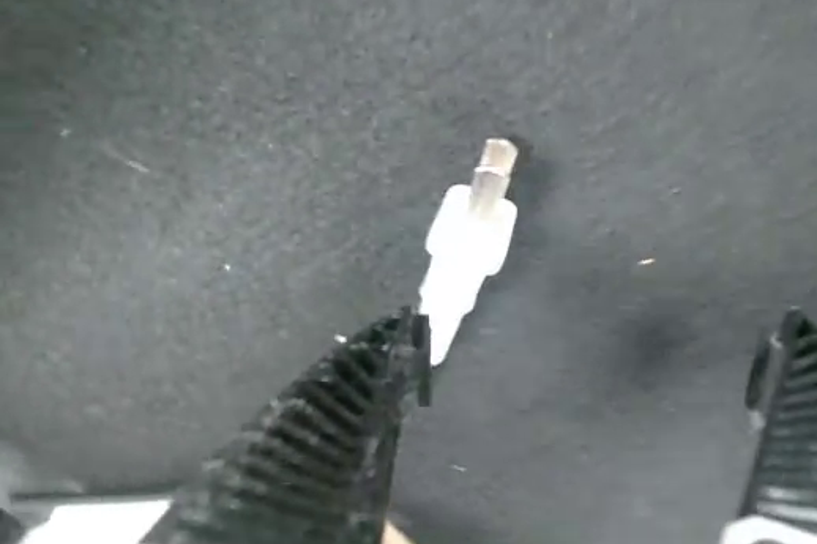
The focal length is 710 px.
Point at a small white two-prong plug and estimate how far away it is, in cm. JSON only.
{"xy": [469, 243], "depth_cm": 14.8}
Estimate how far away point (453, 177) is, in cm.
14.9
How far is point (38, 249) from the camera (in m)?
0.162
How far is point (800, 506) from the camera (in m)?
0.085
